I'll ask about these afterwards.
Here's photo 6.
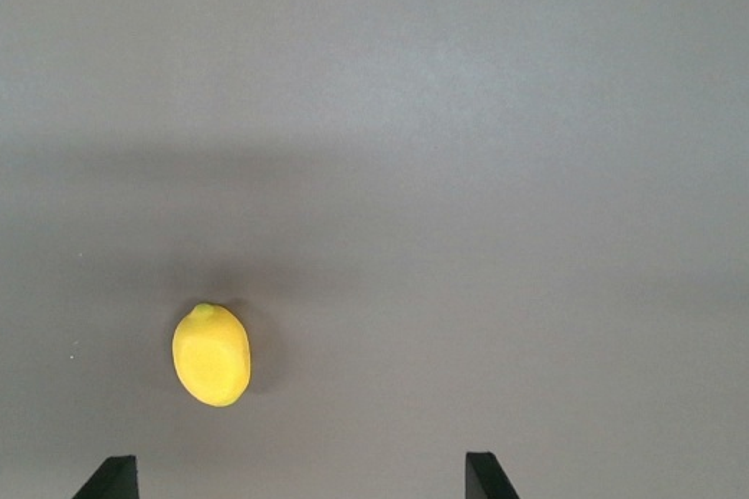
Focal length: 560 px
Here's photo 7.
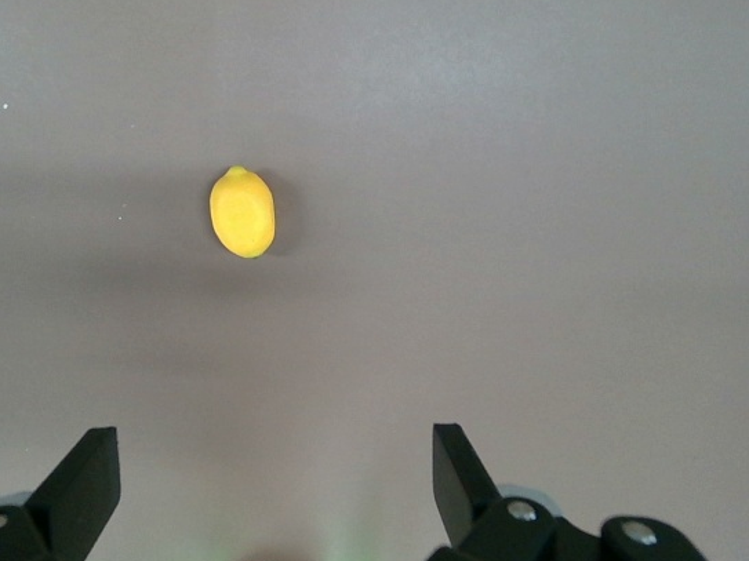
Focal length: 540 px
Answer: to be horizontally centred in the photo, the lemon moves right.
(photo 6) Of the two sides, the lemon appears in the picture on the left.
